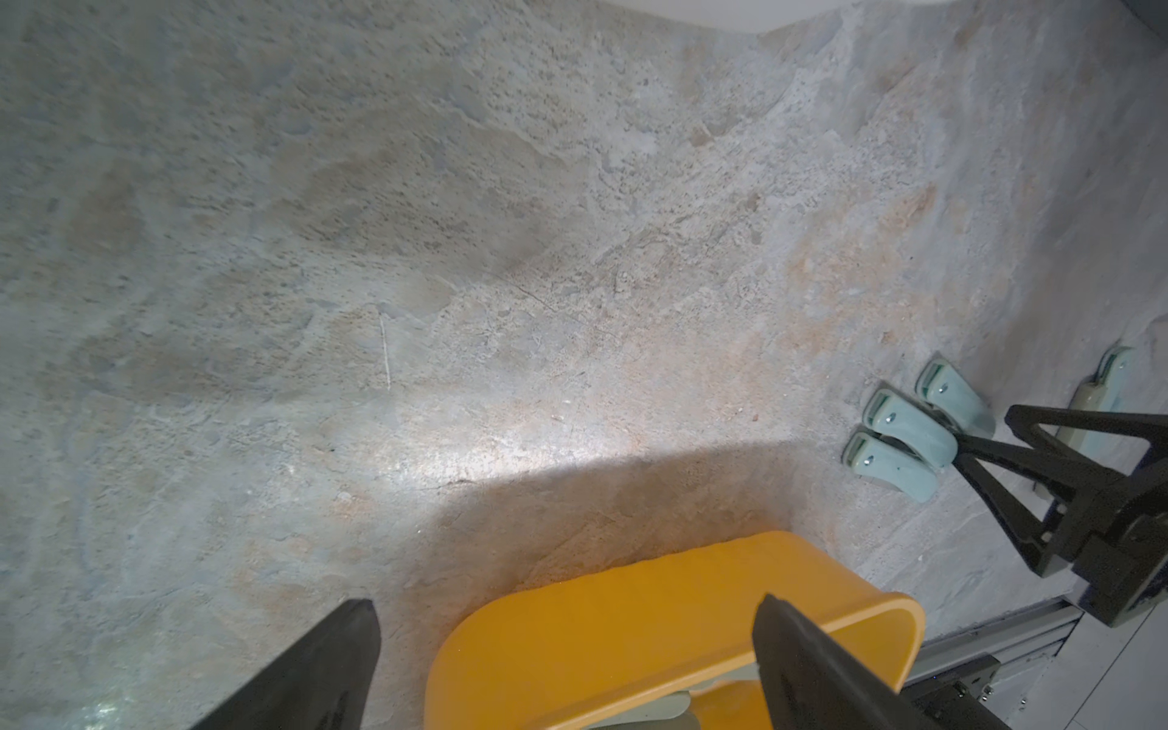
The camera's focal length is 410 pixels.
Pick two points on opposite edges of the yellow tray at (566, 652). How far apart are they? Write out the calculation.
Real span ≈ 20.9 cm
Edges: (436, 657), (915, 601)
Span in pixels = √((915 − 436)² + (657 − 601)²) = 482 px
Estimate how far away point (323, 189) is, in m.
0.112
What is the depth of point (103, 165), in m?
0.096
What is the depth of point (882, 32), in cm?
15.5
